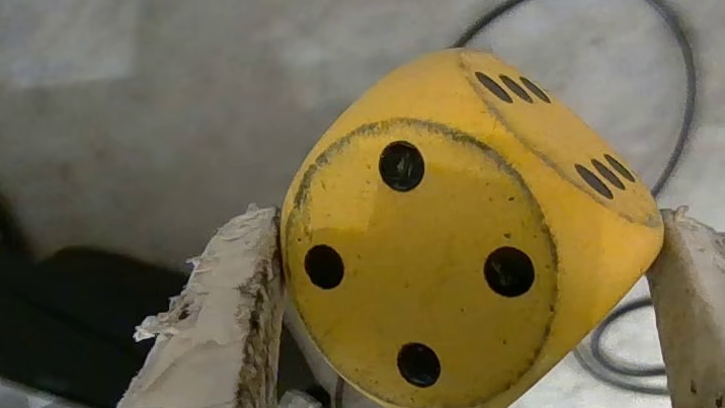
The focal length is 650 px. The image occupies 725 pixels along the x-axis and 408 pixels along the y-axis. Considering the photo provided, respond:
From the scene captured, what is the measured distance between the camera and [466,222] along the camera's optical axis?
3.58 inches

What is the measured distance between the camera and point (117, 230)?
53.2 centimetres

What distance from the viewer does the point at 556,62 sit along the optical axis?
0.466 metres

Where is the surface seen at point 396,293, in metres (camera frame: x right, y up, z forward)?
(0.005, -0.014, 0.100)

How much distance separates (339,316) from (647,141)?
1.462 ft

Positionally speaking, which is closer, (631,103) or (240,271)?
(240,271)

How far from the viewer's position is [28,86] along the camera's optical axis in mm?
486

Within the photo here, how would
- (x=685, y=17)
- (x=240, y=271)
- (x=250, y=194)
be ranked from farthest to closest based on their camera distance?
(x=250, y=194), (x=685, y=17), (x=240, y=271)

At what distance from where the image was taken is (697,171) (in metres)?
0.498

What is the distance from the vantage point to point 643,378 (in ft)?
1.922

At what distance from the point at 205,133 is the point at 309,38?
4.13 inches

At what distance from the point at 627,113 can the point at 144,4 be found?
348 millimetres

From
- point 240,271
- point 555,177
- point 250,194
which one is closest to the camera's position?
point 555,177

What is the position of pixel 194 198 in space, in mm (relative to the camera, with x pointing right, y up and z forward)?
(-129, 3, 519)

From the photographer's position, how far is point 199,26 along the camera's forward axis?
46.6 centimetres

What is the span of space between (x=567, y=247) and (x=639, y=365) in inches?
22.27

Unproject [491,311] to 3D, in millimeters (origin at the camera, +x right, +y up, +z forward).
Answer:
(19, -16, 93)

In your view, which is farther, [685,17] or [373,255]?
[685,17]

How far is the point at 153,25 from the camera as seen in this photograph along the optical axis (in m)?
0.467

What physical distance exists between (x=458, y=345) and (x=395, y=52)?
15.38 inches

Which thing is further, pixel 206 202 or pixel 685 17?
pixel 206 202

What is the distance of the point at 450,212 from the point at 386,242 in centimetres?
1.2

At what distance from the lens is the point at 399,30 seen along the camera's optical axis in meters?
0.462
